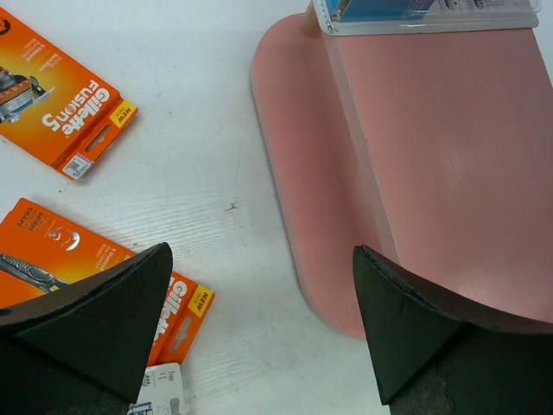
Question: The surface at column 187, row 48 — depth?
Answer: Roughly 39.3 cm

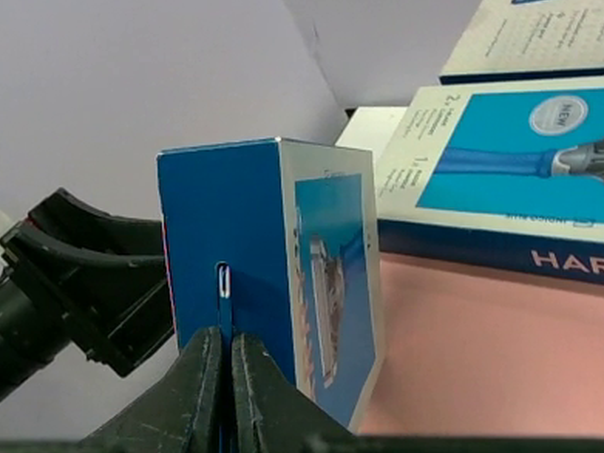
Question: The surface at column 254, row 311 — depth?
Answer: Roughly 15.4 cm

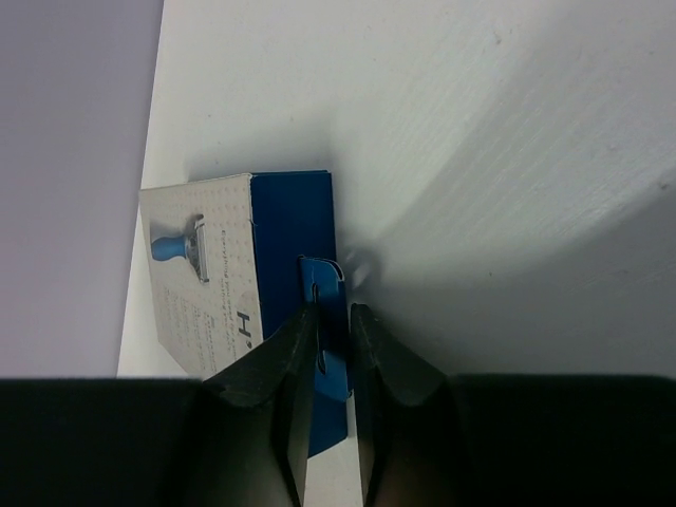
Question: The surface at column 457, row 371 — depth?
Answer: Roughly 11.7 cm

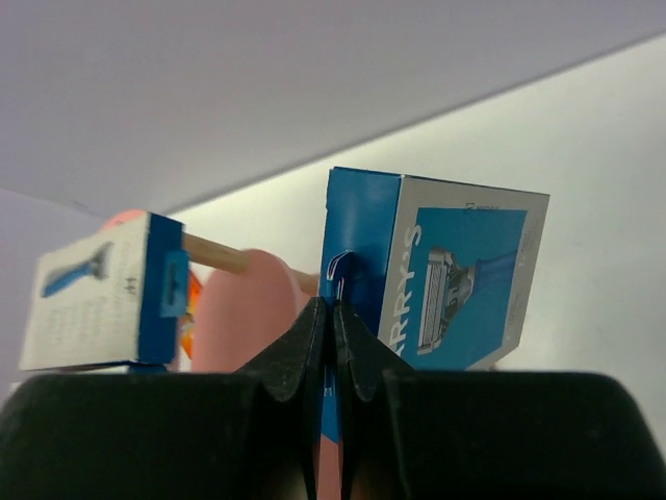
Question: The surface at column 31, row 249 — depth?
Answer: Roughly 84.3 cm

